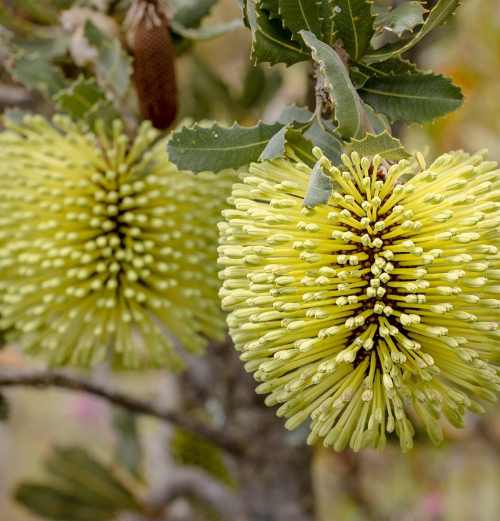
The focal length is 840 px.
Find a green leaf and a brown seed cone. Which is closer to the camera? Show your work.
Green leaf: pixel (219, 146), depth: about 30.1 cm
Brown seed cone: pixel (155, 73), depth: about 36.5 cm
Compare the depths: 30.1 < 36.5
Closer to the camera: green leaf
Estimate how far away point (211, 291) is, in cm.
36.4
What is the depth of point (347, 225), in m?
0.285
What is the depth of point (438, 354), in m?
0.283
